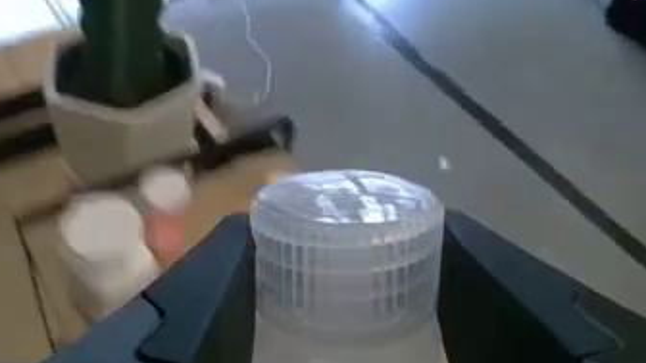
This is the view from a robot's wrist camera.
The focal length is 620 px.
The white jar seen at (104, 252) sits, compared with the large white bottle, to the left in the photo.
the large white bottle is the destination; in depth from the camera, the white jar goes closer
